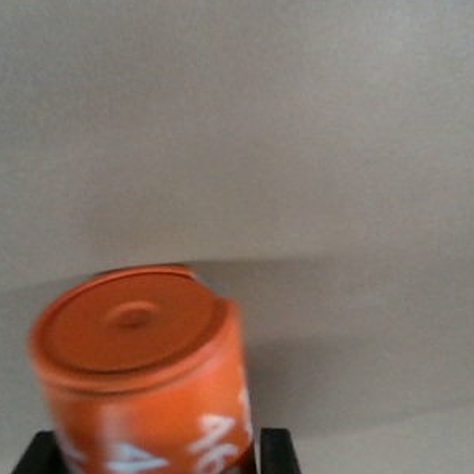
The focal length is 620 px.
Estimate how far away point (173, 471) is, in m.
0.127
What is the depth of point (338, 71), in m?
0.134
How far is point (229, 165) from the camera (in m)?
0.143
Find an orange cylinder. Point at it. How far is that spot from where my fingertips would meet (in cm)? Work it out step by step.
Where the fingertips would meet: pixel (163, 462), depth ≈ 16.4 cm
Orange cylinder: pixel (138, 349), depth ≈ 12.6 cm
Ahead = object depth - fingertip depth = 12.6 - 16.4 = -3.8 cm
Right of the fingertips ≈ -0.3 cm
Down from the fingertips ≈ -3.7 cm
Distance = sqrt(ahead^2 + right^2 + down^2) = sqrt((-3.8)^2 + (-0.3)^2 + (-3.7)^2) = 5.3 cm
